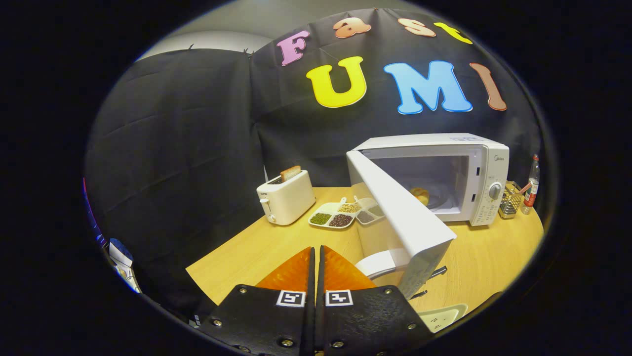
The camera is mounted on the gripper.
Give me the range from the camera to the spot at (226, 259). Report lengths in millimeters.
390 mm
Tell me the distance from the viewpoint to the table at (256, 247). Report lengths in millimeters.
439 mm
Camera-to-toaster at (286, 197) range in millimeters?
513 mm
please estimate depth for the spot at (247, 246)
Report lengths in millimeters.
448 mm
